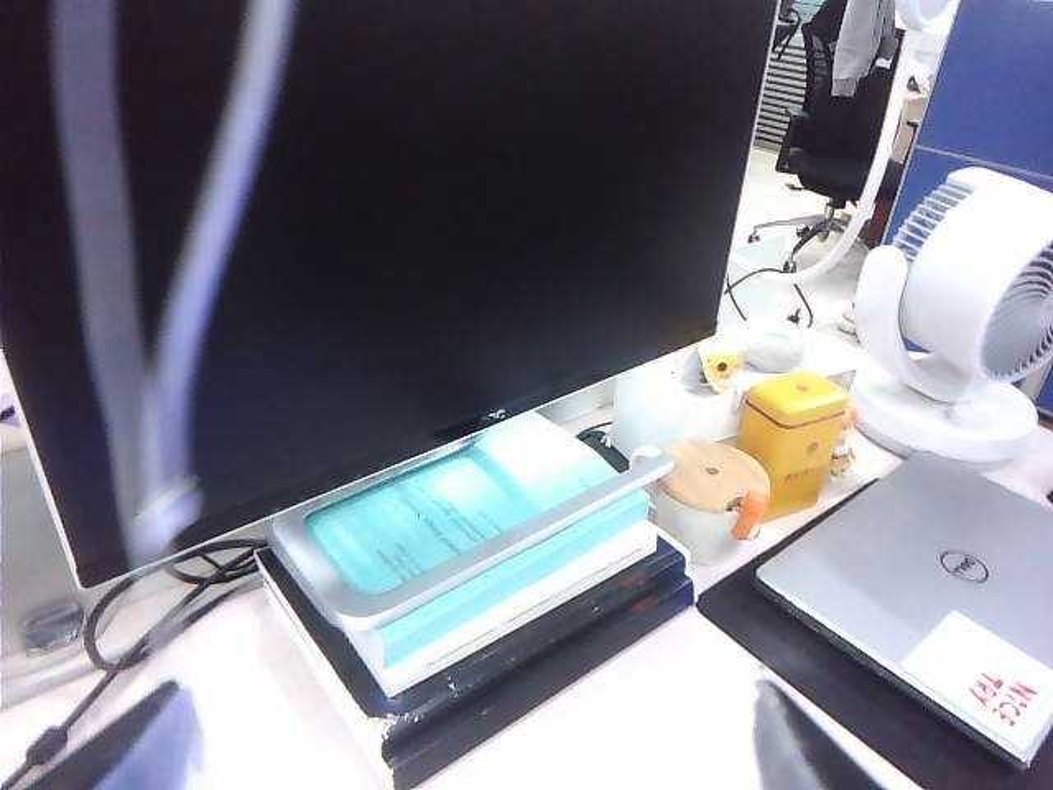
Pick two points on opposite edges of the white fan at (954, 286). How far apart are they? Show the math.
Physical size ≈ 31.4 cm
Endpoints: (949, 457), (959, 171)
Size in the image = √((959 - 949)² + (457 - 171)²) = 286 px
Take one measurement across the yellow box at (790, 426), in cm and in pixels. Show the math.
Physical size ≈ 14.9 cm
Endpoints: (771, 518), (802, 372)
Size in the image = √((802 - 771)² + (518 - 372)²) = 149 px
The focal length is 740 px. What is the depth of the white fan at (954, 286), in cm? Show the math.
Depth = focal length · physical size / size in the image = 740 · 31.4 / 286 = 81.2 cm
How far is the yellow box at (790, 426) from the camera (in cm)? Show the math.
Depth = focal length · physical size / size in the image = 740 · 14.9 / 149 = 74.0 cm
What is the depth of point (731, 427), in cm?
74.8
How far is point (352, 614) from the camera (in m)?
0.484
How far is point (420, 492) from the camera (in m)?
0.600
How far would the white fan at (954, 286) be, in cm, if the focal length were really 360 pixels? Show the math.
Depth = focal length · physical size / size in the image = 360 · 31.4 / 286 = 39.5 cm
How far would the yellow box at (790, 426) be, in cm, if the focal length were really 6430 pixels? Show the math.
Depth = focal length · physical size / size in the image = 6430 · 14.9 / 149 = 643.0 cm
